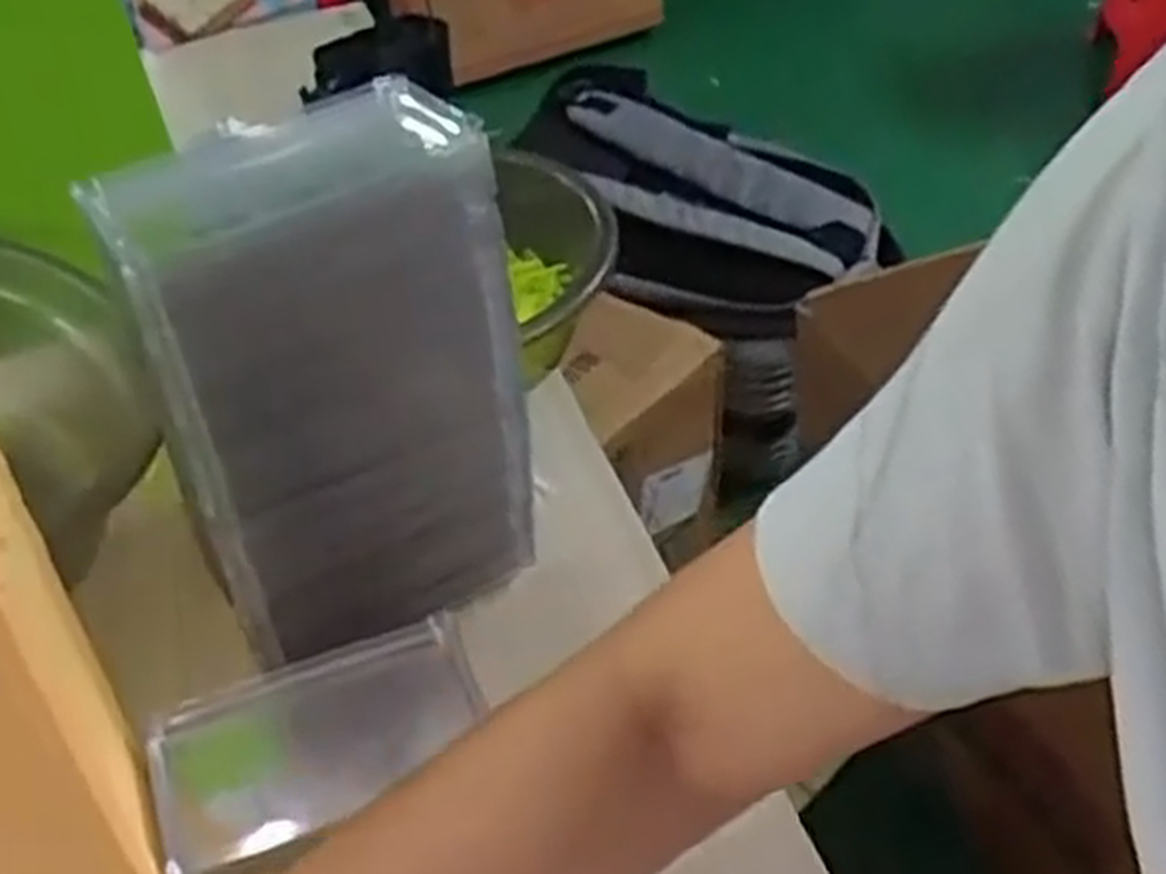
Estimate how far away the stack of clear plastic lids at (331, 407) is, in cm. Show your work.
Endpoints: (267, 124), (442, 612)
Real size ≈ 21.9 cm
Size in pixels = √((442 − 267)² + (612 − 124)²) = 518 px
Focal length ≈ 1210 px
Distance from the camera = focal length × real size / size in pixels = 1210 × 21.9 / 518 = 51.2 cm
